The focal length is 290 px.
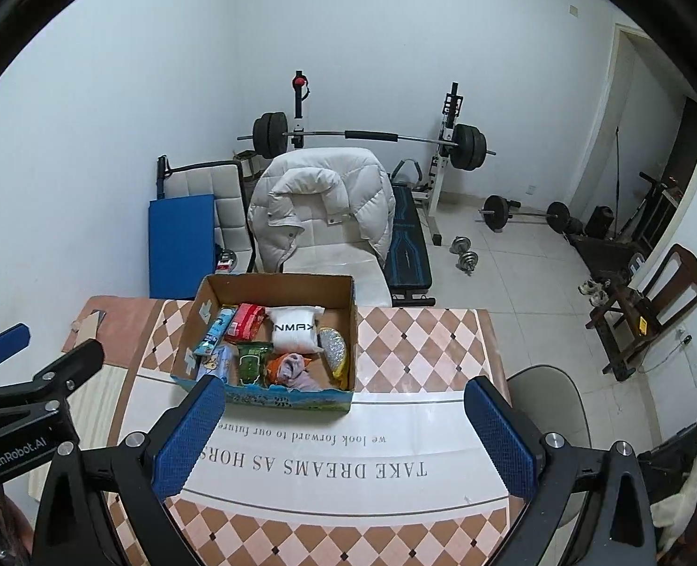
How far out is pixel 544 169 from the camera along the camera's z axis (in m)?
2.03

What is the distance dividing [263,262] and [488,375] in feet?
3.47

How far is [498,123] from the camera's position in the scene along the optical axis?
1.80 m

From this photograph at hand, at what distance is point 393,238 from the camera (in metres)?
1.77

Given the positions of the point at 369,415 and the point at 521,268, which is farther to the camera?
the point at 521,268

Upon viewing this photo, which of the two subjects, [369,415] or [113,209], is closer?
[369,415]

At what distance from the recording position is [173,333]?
611 millimetres

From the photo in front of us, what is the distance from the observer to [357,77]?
1635 mm

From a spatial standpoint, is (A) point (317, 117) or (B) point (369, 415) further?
(A) point (317, 117)

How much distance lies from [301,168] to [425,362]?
0.82 meters

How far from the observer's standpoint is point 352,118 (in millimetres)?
1872

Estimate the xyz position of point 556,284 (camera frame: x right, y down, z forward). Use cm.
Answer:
(157.7, -0.2, 178.3)

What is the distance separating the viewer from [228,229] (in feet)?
3.90

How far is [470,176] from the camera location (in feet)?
7.17

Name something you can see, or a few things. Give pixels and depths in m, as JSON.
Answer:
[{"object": "table", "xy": [416, 352], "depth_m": 0.610}, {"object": "white pillow pack", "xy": [294, 334], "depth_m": 0.559}, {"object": "open cardboard box", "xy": [276, 284], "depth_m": 0.612}]

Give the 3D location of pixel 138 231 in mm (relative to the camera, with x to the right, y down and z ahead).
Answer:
(-837, -216, 923)

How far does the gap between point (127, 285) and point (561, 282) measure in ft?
8.78

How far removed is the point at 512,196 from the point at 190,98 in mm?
2610
